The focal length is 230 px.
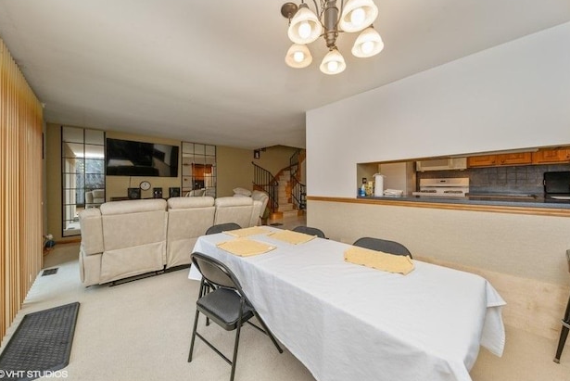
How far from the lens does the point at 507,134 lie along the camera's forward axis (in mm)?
2009

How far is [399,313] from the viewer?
924 millimetres

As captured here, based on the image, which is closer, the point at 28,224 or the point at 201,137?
the point at 28,224

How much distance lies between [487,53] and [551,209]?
146 centimetres

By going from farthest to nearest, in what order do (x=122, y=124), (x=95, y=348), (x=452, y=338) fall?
(x=122, y=124), (x=95, y=348), (x=452, y=338)

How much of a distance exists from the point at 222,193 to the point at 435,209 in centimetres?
603

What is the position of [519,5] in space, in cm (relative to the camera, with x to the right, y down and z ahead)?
(161, -128, 153)

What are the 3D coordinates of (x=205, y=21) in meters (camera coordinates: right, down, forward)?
(-0.59, -1.26, 1.66)

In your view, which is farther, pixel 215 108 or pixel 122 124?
pixel 122 124

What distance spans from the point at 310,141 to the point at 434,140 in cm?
182

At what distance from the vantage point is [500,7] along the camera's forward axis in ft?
5.09

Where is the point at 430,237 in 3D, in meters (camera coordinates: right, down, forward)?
(1.54, 0.49, 2.39)

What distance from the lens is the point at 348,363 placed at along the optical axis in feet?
3.17

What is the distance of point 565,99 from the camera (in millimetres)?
1763

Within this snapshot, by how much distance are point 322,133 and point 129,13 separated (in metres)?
2.64

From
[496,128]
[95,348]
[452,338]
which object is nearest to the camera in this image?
[452,338]

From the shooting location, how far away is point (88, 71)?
242 cm

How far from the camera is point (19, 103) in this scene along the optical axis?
2.29 metres

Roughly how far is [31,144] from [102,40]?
190 centimetres

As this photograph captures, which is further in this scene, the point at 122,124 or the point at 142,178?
the point at 142,178

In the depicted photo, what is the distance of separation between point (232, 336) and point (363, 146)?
8.61 ft

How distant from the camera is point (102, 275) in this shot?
2.66m

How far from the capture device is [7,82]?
199 cm
